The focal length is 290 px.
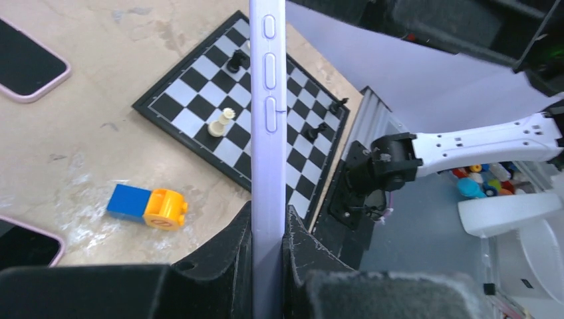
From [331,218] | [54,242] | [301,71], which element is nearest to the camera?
[54,242]

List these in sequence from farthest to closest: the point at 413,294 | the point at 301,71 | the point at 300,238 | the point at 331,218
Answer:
the point at 301,71 → the point at 331,218 → the point at 300,238 → the point at 413,294

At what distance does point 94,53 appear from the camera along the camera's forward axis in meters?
0.393

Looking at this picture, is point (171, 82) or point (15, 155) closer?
point (15, 155)

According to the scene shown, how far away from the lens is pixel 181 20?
498mm

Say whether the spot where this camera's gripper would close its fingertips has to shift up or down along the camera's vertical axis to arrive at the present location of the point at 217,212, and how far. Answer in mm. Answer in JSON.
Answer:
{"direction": "down", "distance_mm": 48}

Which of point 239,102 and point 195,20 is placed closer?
point 239,102

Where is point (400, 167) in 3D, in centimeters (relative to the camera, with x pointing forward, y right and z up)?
(45.6, 18.3, -0.9)

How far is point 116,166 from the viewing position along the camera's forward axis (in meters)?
0.355

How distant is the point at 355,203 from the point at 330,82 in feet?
0.991

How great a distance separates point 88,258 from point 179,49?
1.110 ft

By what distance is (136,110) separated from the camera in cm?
37.7

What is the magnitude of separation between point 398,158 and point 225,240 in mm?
423

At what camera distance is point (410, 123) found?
77.8 centimetres

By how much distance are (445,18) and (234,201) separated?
0.361 m

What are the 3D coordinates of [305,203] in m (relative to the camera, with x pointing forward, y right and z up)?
(0.477, 0.032, -0.070)

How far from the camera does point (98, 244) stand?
0.316m

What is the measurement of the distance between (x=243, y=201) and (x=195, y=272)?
1.235ft

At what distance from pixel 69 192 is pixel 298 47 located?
53.1 cm

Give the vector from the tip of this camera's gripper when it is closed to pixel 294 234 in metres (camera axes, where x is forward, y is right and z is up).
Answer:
(-0.050, 0.011, -0.001)

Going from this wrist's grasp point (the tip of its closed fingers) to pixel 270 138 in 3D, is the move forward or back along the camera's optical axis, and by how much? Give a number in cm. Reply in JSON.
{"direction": "back", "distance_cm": 5.5}

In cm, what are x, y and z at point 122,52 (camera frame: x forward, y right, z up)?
(41.6, -24.2, 16.2)

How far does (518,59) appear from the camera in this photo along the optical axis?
0.453 ft

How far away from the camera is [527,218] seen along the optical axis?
669 millimetres

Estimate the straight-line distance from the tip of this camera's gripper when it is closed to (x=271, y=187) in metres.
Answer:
0.056

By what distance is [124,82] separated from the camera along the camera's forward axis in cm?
40.1

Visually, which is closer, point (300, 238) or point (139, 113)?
point (300, 238)
